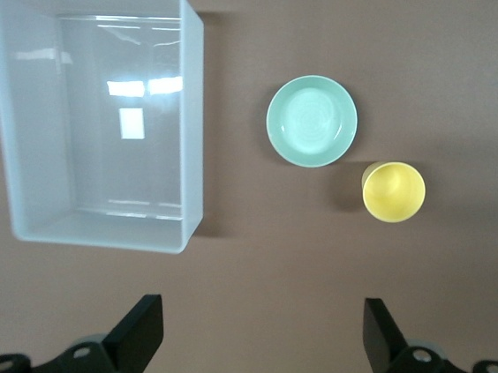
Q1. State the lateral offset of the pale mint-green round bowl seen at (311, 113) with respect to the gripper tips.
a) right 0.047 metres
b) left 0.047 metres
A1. a) right 0.047 metres

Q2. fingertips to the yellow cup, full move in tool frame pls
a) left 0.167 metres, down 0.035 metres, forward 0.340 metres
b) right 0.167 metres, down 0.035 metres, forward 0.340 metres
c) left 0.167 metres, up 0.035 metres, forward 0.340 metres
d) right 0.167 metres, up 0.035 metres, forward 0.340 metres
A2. d) right 0.167 metres, up 0.035 metres, forward 0.340 metres

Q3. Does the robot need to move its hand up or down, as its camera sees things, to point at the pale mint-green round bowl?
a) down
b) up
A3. b) up

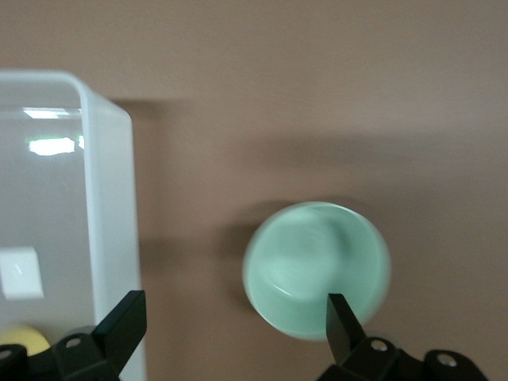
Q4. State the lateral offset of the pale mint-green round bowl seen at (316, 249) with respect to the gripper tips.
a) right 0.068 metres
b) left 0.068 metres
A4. a) right 0.068 metres

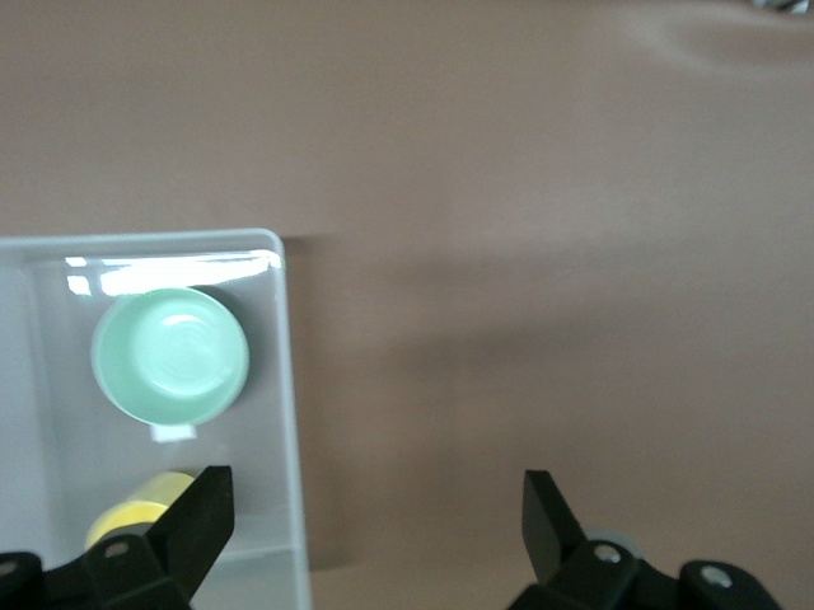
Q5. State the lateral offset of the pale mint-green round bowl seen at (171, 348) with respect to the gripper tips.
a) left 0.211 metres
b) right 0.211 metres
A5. a) left 0.211 metres

